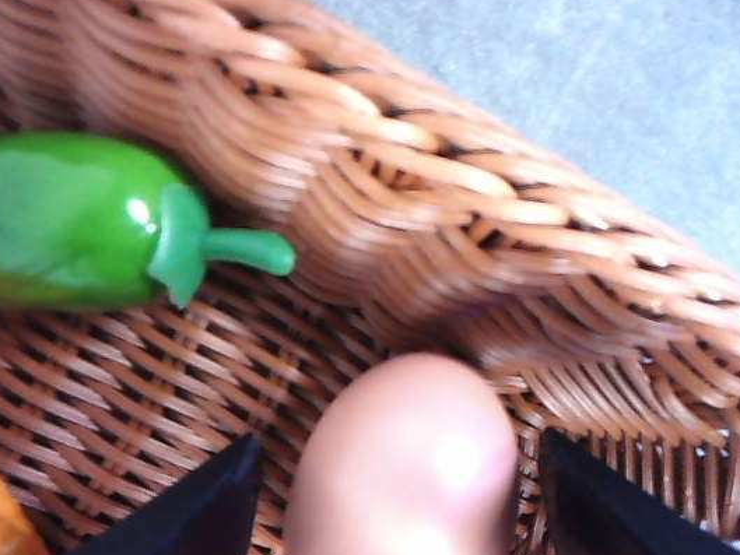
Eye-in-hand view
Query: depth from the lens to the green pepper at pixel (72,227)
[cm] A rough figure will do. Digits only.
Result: 11
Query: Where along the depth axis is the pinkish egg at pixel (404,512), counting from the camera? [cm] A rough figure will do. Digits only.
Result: 11
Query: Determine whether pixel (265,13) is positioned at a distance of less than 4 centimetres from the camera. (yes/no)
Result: no
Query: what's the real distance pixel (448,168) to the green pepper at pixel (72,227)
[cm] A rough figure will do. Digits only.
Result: 6
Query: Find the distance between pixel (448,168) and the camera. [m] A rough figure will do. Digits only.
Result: 0.09
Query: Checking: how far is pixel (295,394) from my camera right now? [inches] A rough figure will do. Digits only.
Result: 6
